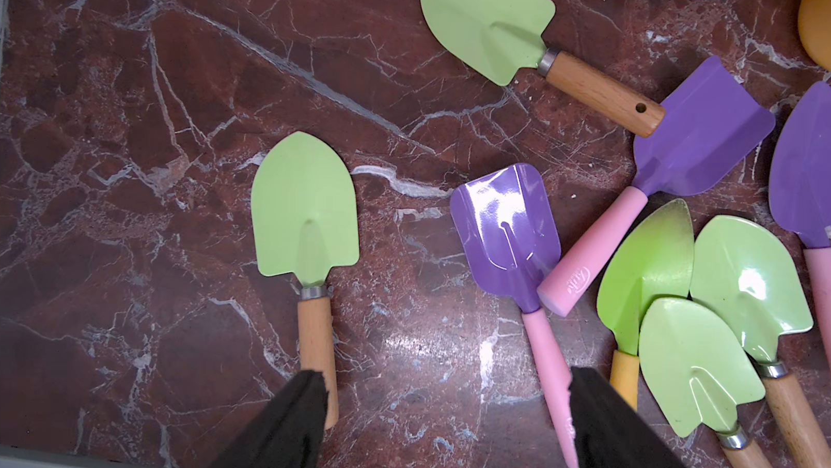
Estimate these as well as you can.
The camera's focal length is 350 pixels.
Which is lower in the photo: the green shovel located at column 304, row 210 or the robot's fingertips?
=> the robot's fingertips
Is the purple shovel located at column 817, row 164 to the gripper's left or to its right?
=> right
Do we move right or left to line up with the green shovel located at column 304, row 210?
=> left
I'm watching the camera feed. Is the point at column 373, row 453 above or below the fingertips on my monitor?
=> below
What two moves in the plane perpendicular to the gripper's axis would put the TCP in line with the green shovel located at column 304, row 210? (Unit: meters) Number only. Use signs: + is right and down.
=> -0.104, 0.041
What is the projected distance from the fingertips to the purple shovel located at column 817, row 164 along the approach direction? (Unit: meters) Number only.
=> 0.177
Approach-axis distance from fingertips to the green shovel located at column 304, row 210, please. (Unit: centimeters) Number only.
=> 16.1
